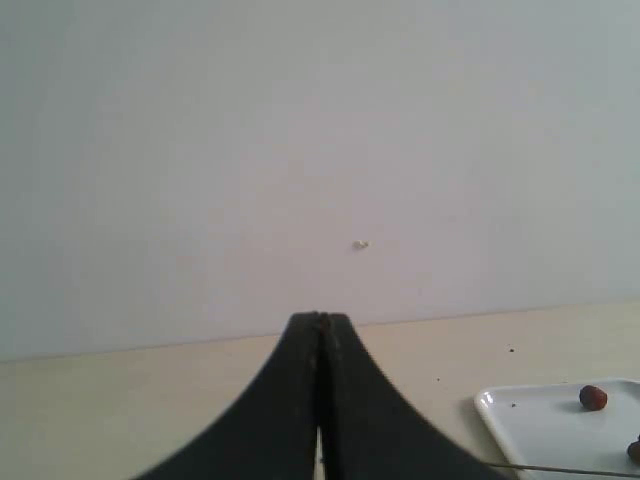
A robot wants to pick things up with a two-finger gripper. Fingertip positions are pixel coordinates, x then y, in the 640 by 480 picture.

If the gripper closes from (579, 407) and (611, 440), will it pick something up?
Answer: No

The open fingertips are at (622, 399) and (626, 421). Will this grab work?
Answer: No

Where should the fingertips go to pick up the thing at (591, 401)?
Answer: [[577, 389], [608, 418]]

